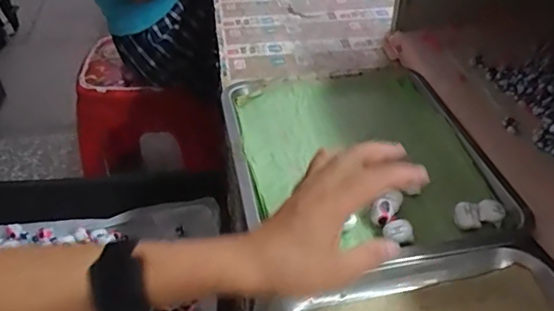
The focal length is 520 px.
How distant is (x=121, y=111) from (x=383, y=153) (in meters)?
0.90

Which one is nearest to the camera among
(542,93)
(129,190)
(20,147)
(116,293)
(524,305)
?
(116,293)

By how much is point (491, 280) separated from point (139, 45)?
2.768 feet

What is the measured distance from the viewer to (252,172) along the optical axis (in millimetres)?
527

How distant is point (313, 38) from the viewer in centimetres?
78.9

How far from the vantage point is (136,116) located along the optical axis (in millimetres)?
1252

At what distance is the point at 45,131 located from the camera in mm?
1800

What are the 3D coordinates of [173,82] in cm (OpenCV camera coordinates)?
(-22.6, -16.1, 113.7)

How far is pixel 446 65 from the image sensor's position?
0.69m

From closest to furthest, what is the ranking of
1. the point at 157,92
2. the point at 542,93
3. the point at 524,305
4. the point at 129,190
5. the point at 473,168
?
1. the point at 524,305
2. the point at 473,168
3. the point at 542,93
4. the point at 129,190
5. the point at 157,92

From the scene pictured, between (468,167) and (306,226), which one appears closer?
(306,226)

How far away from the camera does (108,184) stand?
77.0 centimetres

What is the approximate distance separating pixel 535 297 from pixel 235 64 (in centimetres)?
47.7

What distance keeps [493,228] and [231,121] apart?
0.29m

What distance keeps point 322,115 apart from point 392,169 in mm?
249

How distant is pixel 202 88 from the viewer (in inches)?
47.90

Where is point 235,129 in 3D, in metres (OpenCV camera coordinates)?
(-0.045, -0.028, 0.571)

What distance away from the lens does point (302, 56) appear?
2.424 ft

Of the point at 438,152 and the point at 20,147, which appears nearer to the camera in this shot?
the point at 438,152

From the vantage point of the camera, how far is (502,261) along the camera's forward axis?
1.441 ft

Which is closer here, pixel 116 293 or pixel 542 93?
pixel 116 293

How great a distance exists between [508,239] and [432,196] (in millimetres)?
88

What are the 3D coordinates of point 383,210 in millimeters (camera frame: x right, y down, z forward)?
(98, 51, 476)
